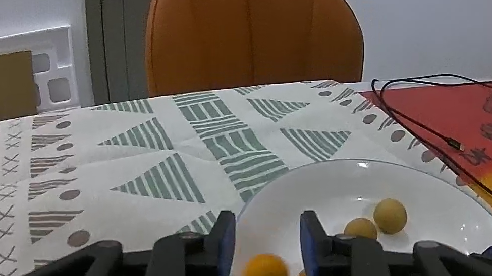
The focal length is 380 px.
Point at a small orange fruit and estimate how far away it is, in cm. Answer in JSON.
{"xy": [266, 270], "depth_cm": 19.9}
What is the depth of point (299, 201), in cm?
28.0
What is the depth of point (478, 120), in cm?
51.0
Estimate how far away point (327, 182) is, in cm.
29.8
